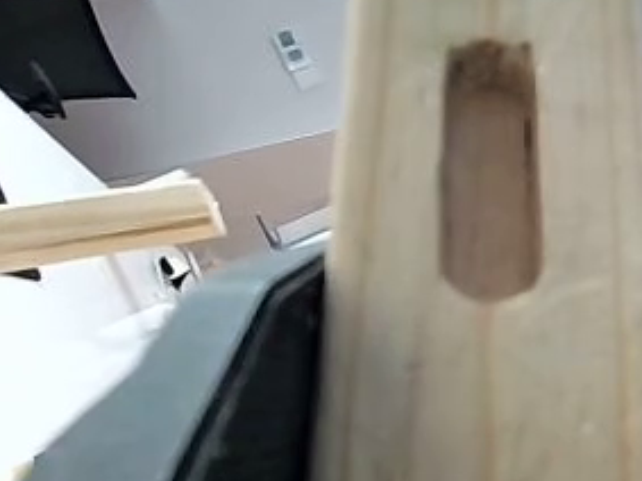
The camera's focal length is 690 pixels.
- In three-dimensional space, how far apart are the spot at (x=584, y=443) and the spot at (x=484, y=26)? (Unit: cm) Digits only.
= 5
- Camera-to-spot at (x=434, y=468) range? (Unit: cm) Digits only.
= 7
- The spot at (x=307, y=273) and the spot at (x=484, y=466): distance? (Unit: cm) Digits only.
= 3
